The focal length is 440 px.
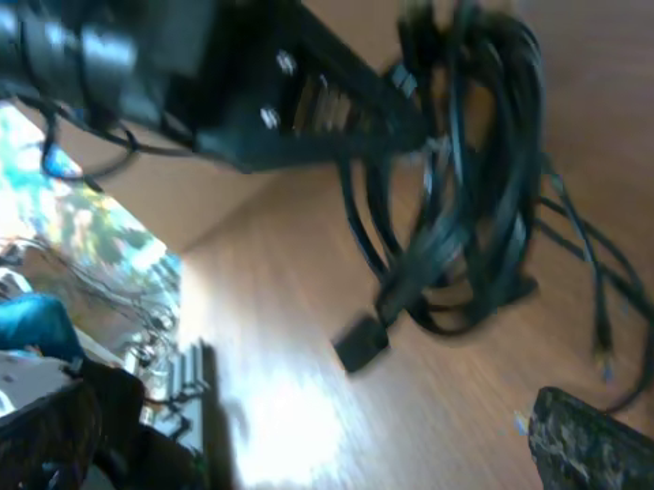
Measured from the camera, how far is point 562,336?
13.06 inches

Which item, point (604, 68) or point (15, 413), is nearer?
point (15, 413)

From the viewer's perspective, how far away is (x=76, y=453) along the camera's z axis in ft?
0.279

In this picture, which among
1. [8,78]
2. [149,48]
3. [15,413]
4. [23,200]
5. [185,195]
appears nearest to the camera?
[15,413]

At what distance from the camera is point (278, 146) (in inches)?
6.68

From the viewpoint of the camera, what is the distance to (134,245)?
7.818 feet

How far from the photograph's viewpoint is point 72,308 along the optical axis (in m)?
2.174

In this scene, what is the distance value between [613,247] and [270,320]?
37.1 cm

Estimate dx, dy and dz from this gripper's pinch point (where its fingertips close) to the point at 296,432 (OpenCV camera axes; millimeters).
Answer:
(-27, 139, 313)

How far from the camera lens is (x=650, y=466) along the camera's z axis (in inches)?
2.49

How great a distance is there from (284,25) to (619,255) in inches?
12.67

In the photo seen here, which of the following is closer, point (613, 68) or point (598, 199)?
point (598, 199)

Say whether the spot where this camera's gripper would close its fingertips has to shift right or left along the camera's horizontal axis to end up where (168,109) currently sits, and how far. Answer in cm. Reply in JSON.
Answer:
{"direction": "left", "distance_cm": 4.9}

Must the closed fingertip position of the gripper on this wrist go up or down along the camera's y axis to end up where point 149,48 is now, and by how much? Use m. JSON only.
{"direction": "up", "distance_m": 0.096}

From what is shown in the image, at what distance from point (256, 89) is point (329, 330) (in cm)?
35.0

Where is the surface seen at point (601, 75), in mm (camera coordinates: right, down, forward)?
(324, -200, 523)

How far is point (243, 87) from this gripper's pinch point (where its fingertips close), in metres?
0.120

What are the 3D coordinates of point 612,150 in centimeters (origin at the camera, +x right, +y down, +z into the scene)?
(27.8, -9.2, 43.2)

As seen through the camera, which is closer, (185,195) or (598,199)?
(598,199)

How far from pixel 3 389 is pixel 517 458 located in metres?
0.351

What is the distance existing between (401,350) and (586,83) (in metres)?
0.397

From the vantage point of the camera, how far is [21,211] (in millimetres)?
2132

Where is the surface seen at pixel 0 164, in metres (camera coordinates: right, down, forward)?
(-1.547, -0.384, 2.046)

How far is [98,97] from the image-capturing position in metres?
0.167

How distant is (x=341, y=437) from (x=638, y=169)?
1.167 ft

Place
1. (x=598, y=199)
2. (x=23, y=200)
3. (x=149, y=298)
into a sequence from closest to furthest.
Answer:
(x=598, y=199) → (x=23, y=200) → (x=149, y=298)

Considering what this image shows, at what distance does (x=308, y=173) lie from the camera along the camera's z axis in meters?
0.802
